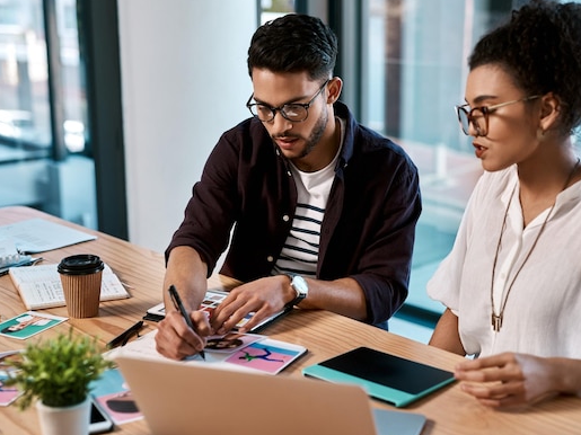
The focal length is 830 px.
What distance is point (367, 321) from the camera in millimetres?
1896

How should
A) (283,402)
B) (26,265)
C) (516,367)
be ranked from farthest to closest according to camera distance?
(26,265), (516,367), (283,402)

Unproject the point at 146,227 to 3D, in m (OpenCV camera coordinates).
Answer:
(-0.63, 0.04, 3.66)

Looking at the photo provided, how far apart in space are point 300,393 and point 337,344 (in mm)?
514

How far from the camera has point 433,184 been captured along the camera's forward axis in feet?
12.5

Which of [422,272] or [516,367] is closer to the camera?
[516,367]

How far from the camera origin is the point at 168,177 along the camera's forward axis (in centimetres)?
363

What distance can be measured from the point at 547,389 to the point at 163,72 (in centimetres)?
254

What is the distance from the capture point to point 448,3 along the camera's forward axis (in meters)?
3.46

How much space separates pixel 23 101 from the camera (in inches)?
135

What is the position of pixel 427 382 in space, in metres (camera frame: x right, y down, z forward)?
(0.23, 0.27, 1.38)

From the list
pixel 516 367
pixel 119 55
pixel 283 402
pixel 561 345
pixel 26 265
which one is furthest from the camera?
pixel 119 55

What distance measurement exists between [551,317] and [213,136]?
237cm

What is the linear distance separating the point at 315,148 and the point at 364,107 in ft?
6.18

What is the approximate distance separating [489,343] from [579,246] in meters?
0.30

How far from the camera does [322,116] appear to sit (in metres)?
2.02

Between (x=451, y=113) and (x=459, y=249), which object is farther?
(x=451, y=113)

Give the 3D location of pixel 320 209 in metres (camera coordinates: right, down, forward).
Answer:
(0.08, -0.02, 2.07)

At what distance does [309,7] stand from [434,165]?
908mm

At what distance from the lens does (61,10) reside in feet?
11.2

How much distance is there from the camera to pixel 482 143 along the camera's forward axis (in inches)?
60.1

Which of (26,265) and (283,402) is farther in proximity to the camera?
(26,265)

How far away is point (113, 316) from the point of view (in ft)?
5.77
